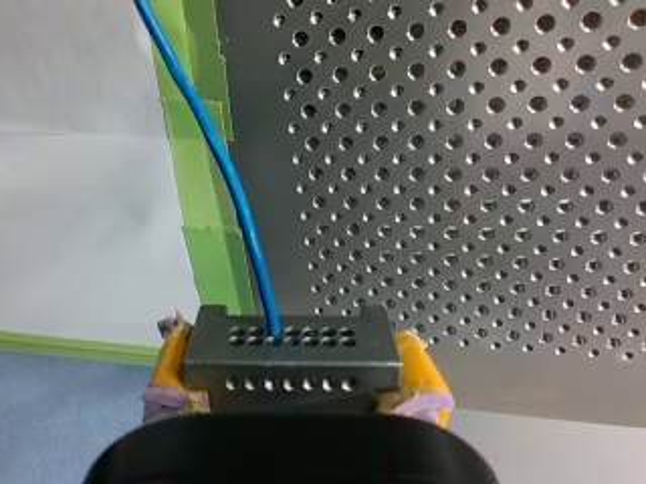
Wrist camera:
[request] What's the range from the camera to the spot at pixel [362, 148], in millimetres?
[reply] The camera is 355 millimetres from the spot at pixel [362, 148].
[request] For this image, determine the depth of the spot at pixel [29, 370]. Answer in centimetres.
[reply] Maybe 61.5 centimetres.
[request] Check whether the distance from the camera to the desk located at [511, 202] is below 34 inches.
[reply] yes
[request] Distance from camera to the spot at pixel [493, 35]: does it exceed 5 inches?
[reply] yes
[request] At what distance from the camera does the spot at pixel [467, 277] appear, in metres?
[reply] About 0.393 metres from the camera.
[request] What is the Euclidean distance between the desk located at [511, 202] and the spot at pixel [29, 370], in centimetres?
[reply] 51.3 centimetres
